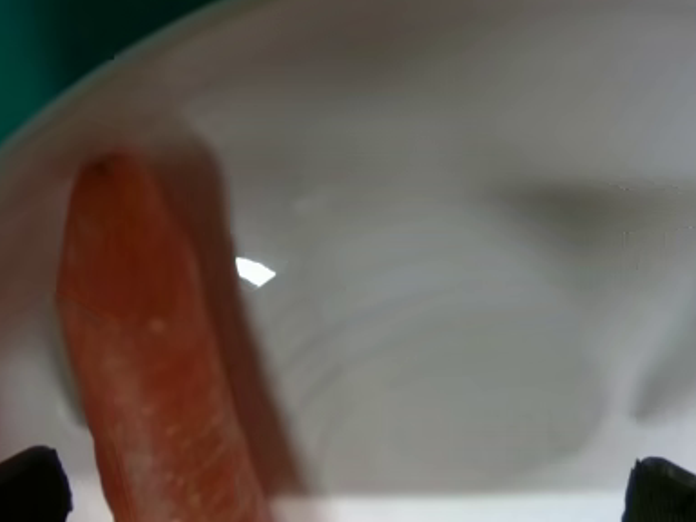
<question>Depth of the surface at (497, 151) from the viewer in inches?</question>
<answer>3.0 in from the camera.</answer>
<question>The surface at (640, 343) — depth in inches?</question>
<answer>It's about 3.7 in away.</answer>
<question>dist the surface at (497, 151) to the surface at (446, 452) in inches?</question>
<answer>Around 2.4 in.</answer>
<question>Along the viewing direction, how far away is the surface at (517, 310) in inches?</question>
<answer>Depth: 3.5 in.</answer>
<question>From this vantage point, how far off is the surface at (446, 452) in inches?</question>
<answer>About 4.3 in.</answer>
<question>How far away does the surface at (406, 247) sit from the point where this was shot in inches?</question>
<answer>Its depth is about 3.3 in.</answer>
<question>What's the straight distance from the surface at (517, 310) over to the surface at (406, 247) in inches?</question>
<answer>approx 0.8 in</answer>
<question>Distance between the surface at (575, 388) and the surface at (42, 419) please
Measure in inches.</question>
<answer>Just about 3.5 in.</answer>
